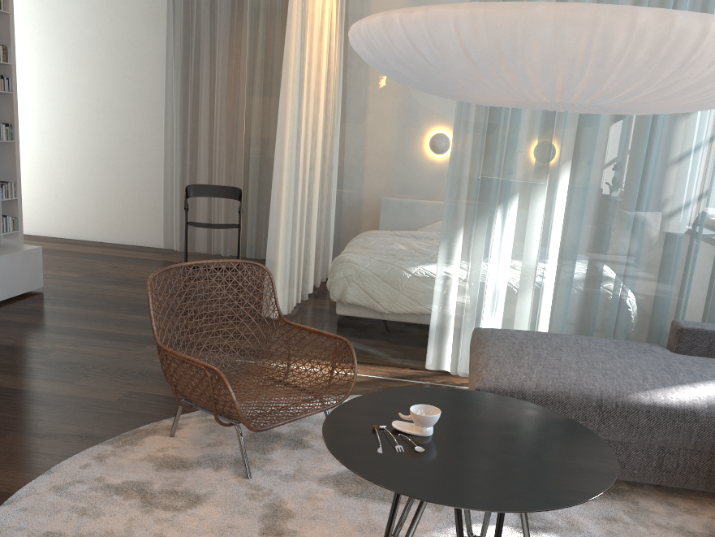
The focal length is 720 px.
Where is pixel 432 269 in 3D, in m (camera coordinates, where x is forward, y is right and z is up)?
(3.83, 0.40, -0.01)

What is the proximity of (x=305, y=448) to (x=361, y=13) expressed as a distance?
215 centimetres

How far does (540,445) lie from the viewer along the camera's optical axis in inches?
80.3

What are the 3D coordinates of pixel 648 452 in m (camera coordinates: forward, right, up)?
(2.65, 1.10, -0.69)

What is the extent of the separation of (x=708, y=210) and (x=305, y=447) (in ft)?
7.53

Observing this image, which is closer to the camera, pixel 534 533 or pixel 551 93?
pixel 551 93

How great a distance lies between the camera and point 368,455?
6.22 ft

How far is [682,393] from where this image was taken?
2.72 metres

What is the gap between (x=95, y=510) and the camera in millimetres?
2388

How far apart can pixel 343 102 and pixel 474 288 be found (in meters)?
1.18

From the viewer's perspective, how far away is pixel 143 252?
23.8 feet

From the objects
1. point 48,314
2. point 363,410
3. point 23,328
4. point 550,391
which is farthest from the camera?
point 48,314

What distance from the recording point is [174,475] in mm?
2665

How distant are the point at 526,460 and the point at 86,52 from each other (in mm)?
6813

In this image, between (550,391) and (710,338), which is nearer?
(550,391)

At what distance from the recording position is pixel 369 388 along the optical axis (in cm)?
379

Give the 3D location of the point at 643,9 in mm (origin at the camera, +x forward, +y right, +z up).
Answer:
(1753, 684, 616)

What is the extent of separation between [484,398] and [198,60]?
5384 millimetres

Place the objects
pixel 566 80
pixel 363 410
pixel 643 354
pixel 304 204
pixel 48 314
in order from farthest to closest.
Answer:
pixel 48 314, pixel 304 204, pixel 643 354, pixel 363 410, pixel 566 80

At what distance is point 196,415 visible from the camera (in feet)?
10.6

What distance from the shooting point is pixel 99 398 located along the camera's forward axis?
3.39m

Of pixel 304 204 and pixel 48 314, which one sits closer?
pixel 304 204

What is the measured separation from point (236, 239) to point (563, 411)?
4.93 meters
